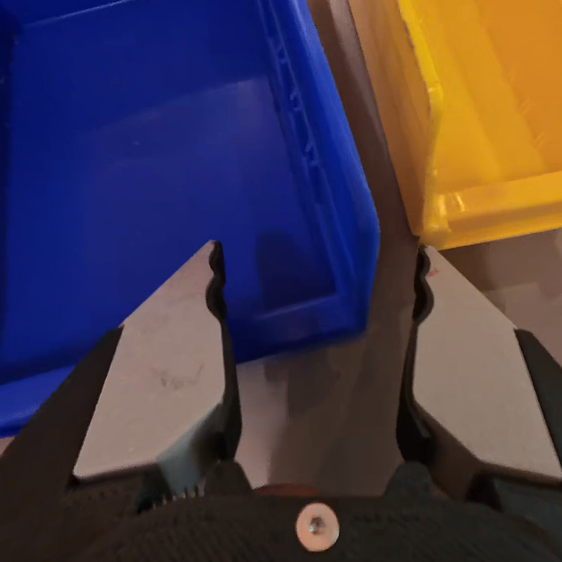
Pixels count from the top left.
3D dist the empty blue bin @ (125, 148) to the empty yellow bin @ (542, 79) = 24 centimeters
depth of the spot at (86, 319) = 20 centimeters
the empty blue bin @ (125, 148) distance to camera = 23 centimeters
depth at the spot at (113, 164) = 23 centimeters
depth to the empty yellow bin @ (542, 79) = 17 centimeters
